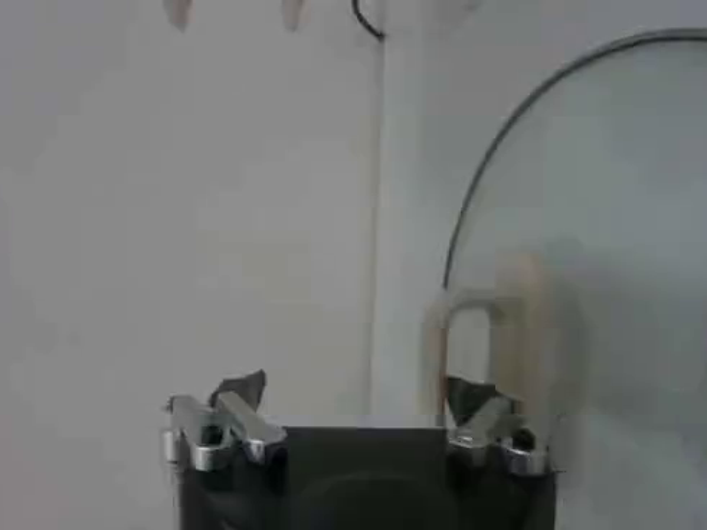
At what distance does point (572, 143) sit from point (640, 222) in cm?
5.6

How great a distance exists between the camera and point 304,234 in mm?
584

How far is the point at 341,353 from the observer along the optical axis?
60.7 cm

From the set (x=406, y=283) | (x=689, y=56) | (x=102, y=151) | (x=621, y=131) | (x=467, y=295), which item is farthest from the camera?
(x=102, y=151)

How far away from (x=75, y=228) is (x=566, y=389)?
526 mm

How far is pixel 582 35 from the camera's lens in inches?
8.67

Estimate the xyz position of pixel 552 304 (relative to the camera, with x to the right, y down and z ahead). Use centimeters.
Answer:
(10.1, 2.0, 24.7)

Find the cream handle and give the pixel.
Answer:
(497, 346)

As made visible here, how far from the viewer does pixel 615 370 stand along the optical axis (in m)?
0.20

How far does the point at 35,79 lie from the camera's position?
506 millimetres

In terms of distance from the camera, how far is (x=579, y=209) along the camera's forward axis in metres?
0.23

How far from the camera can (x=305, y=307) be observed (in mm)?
593

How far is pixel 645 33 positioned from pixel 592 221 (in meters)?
0.07

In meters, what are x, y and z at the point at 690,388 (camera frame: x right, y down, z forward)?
(0.118, 0.043, 0.171)

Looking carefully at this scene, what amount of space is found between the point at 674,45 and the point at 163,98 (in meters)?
0.51

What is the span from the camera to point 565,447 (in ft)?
0.79

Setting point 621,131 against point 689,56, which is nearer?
point 689,56
